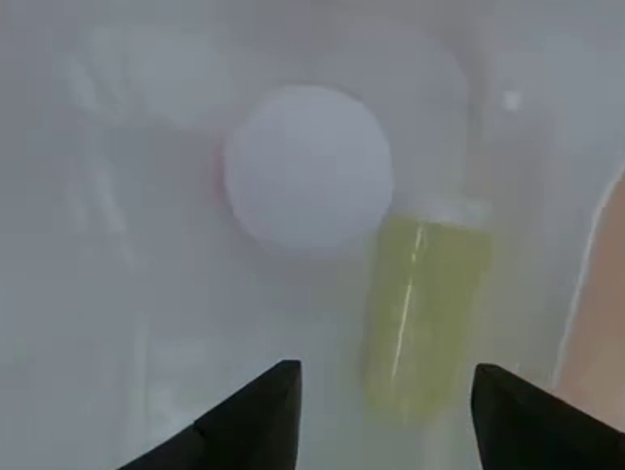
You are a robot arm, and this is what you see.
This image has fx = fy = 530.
Operator: Someone directly behind the camera, looking where it looks, wants to face the pale yellow-green bottle near (431,264). Should they turn left or right?
Robot: Right.
Operator: If this photo were rotated a quarter turn anticlockwise, which part would the white bin near (57,302) end up in, top or bottom?
Robot: Bottom.
